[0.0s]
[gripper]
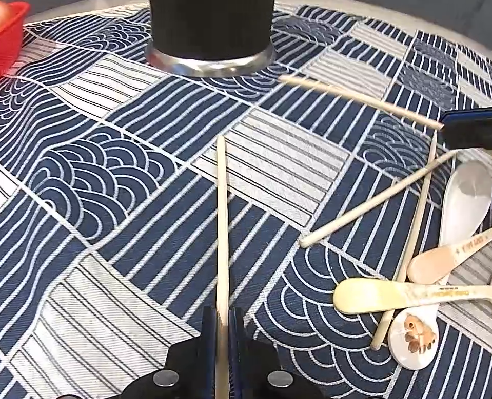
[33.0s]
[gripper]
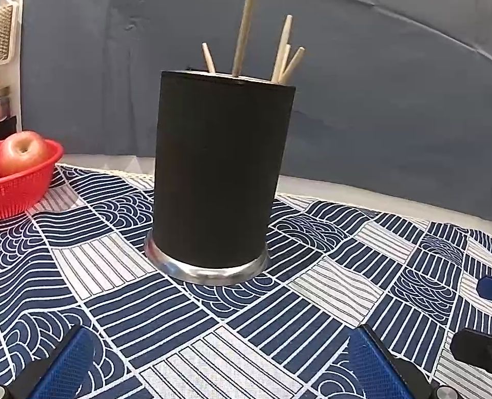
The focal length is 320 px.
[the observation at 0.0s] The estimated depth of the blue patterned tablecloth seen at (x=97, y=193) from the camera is 15.9 centimetres.
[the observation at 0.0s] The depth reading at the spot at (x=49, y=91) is 21.6 centimetres.
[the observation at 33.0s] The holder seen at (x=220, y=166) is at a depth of 21.9 centimetres.
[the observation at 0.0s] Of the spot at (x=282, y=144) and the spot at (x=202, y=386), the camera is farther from the spot at (x=282, y=144).
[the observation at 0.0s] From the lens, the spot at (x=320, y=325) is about 13.1 centimetres away.
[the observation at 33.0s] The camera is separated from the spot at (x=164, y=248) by 25.9 centimetres.
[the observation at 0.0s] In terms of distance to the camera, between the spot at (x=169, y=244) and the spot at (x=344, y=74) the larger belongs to the spot at (x=344, y=74).
